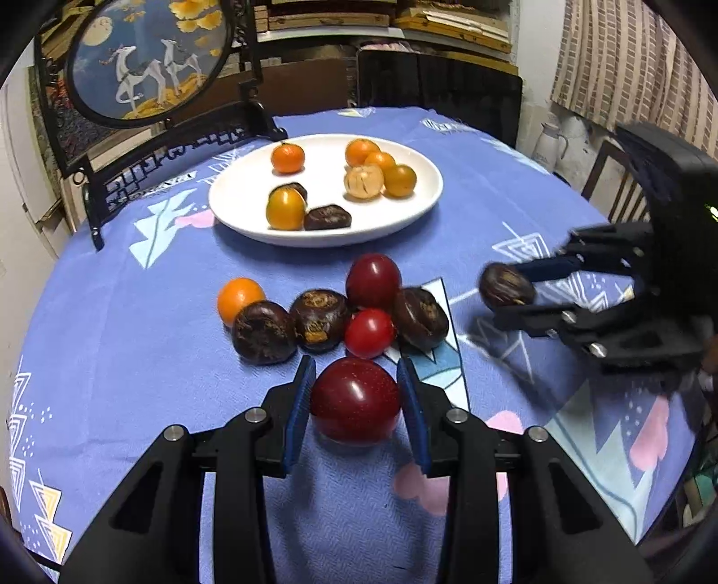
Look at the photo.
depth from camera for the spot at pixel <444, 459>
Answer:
Roughly 63 millimeters.
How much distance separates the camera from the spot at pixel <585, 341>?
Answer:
About 101 millimeters.
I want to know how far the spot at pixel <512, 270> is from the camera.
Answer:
It's 158 millimeters away.
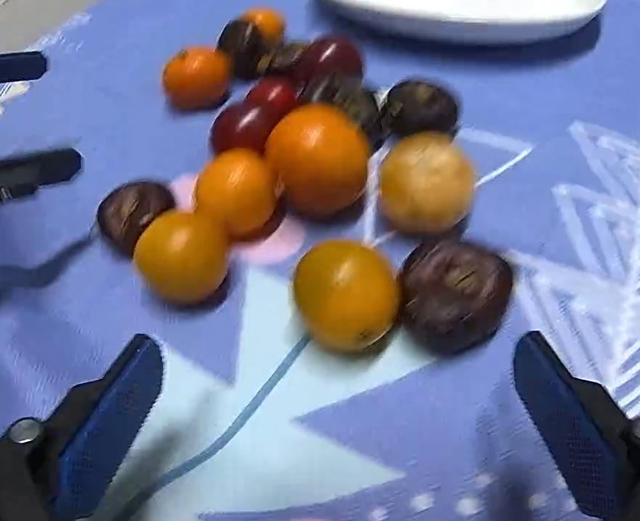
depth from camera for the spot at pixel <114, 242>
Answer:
Roughly 190 millimeters.
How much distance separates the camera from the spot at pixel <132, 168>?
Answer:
About 239 millimeters.
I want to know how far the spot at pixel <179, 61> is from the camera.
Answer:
It's 247 millimeters away.
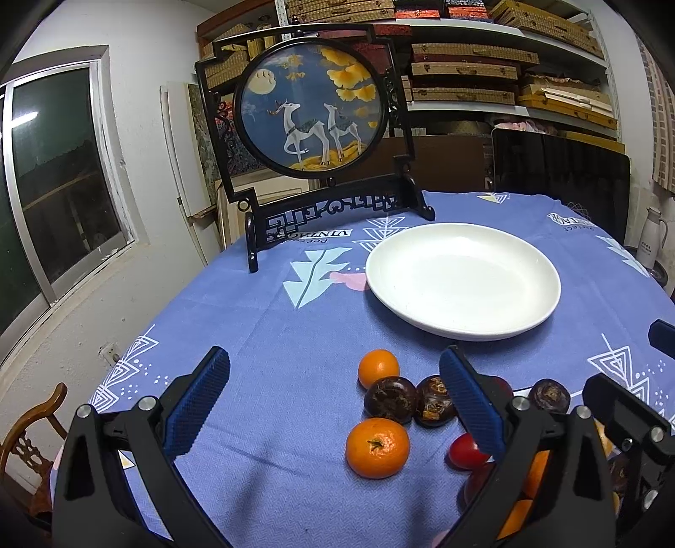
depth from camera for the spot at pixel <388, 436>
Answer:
Roughly 139 millimeters.
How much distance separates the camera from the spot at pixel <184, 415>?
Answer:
About 65 millimeters.
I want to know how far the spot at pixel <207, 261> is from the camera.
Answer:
It's 1447 millimeters away.
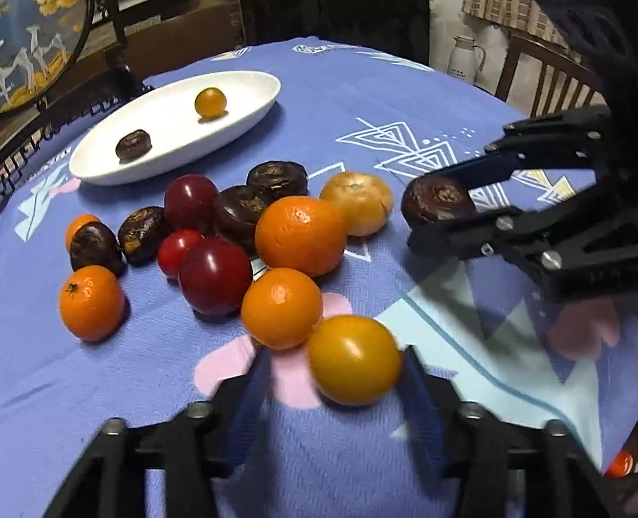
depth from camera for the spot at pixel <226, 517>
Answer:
Roughly 84 millimeters.
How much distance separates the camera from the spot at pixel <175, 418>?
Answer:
About 68 millimeters.
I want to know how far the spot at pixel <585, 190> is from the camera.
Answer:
It's 80 millimeters away.
